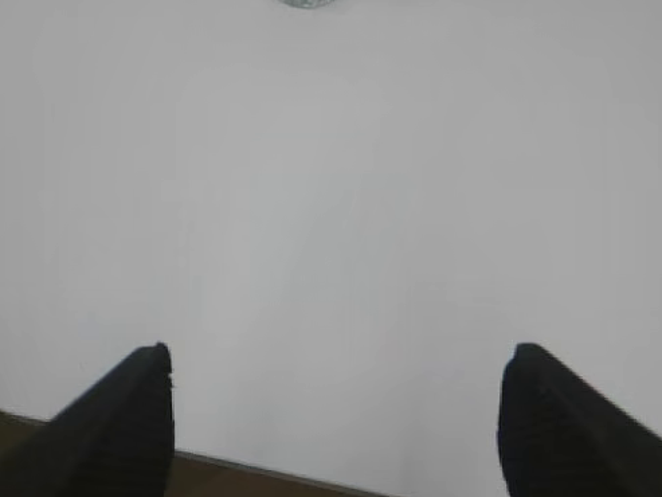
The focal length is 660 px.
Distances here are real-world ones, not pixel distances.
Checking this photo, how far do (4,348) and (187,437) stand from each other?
0.10 metres

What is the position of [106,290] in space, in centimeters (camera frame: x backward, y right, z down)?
(-35.5, -11.9, 2.2)

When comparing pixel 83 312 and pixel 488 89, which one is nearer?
pixel 83 312

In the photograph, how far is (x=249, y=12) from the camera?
45.9cm

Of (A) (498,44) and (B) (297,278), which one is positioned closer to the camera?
(B) (297,278)

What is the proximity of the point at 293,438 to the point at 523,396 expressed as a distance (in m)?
0.23

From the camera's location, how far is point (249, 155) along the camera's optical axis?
0.40 m

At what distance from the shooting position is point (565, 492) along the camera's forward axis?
0.09 m

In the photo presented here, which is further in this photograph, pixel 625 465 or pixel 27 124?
pixel 27 124

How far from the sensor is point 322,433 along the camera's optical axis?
0.32 metres

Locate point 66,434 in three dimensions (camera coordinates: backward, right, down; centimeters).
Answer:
(-8.7, -3.4, 2.4)

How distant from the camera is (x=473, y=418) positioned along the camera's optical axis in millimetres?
330

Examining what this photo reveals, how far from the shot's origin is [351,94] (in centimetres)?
42.8

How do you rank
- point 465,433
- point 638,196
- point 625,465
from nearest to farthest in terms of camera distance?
point 625,465 < point 465,433 < point 638,196

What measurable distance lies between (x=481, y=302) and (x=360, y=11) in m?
0.23

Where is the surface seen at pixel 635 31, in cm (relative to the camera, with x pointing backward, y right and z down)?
(-46.7, 21.7, -15.5)

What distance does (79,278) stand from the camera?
0.36m

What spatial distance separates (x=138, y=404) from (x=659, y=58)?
464 millimetres

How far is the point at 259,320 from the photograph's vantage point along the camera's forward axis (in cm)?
35.0

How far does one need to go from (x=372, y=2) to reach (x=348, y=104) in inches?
3.85

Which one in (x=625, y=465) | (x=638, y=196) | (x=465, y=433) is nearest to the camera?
(x=625, y=465)

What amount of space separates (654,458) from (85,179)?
0.36m

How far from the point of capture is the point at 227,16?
1.496 feet
